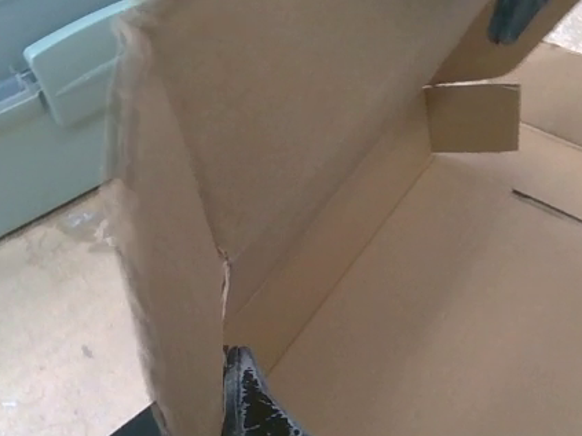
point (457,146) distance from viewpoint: 0.395 meters
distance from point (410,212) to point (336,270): 0.072 meters
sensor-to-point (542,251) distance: 0.378 meters
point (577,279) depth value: 0.366 meters
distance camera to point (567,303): 0.357 meters
